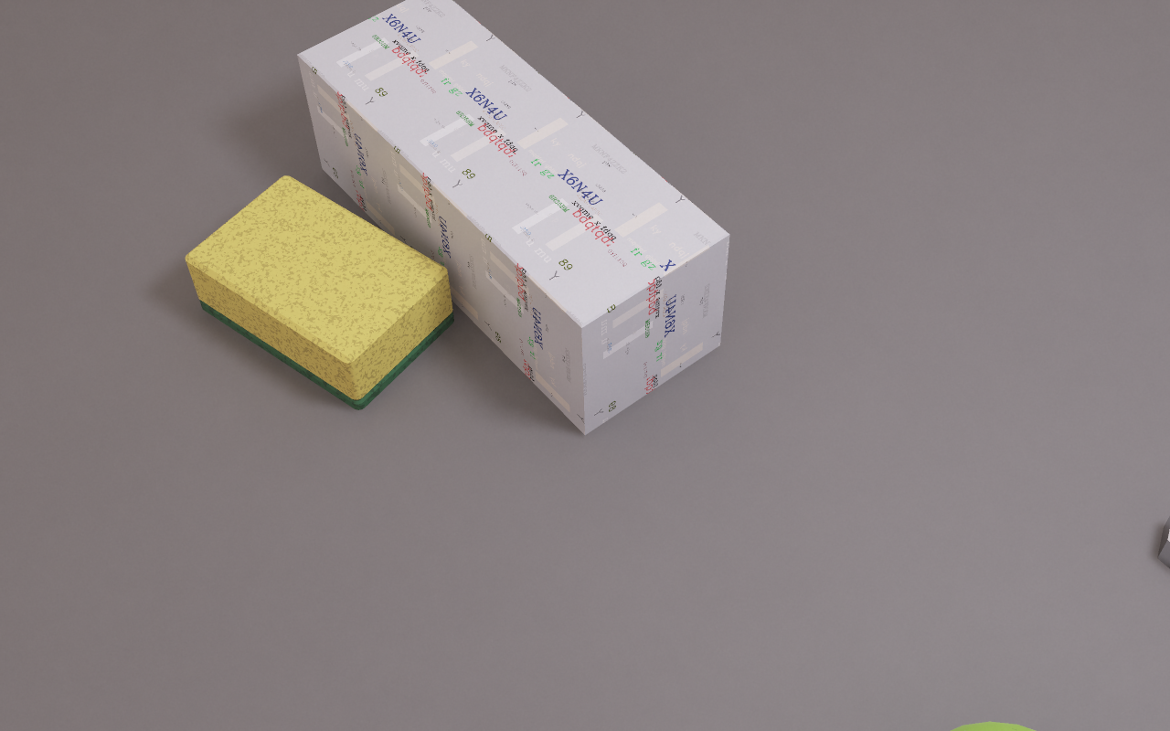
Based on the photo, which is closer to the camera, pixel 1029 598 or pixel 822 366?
pixel 1029 598

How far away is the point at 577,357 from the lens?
1.850 feet

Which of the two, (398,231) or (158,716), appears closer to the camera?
(158,716)

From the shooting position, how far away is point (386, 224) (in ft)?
2.17

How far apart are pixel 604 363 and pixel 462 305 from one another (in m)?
0.09

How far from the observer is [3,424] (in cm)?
60.9

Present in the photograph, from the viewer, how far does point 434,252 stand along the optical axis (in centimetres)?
63.1

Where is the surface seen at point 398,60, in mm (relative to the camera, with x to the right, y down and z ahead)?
(-80, -130, 636)

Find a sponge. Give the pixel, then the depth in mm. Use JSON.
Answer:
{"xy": [322, 291], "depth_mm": 605}

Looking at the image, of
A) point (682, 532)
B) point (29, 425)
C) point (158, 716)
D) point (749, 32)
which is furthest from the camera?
point (749, 32)

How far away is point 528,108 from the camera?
617 mm

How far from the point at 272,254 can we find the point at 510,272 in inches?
4.35

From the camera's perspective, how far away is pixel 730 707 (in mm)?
528

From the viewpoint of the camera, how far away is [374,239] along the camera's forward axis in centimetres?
62.2

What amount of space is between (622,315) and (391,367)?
10.9cm

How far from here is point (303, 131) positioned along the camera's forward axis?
712 mm

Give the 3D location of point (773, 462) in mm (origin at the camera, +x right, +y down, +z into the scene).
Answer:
(75, 39, 591)
